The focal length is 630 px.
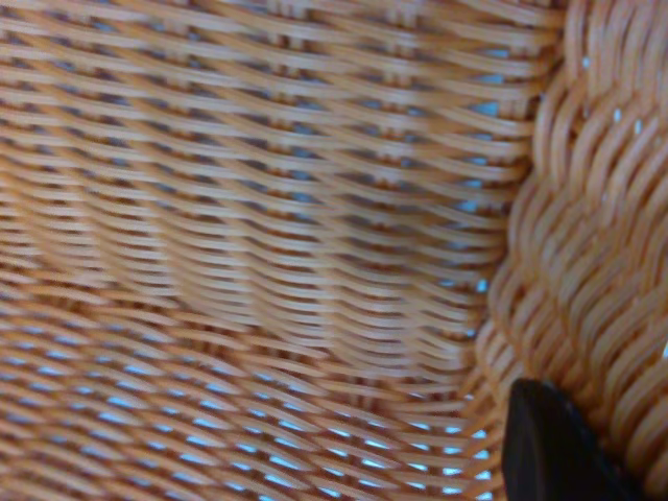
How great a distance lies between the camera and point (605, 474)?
9.3cm

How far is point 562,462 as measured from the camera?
3.72 inches
